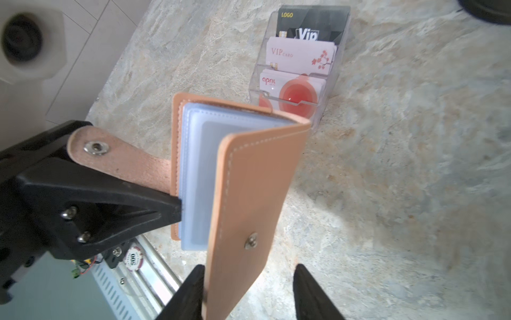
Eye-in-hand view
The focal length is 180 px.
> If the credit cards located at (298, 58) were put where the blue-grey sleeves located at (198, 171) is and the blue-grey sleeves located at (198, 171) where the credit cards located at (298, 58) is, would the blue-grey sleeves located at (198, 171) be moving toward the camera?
no
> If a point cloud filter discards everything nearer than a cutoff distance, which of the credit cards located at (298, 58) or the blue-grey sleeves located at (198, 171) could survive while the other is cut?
the credit cards
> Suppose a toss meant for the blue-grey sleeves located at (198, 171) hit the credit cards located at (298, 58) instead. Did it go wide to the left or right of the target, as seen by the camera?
right
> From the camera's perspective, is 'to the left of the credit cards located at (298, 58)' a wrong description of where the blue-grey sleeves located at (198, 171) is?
no
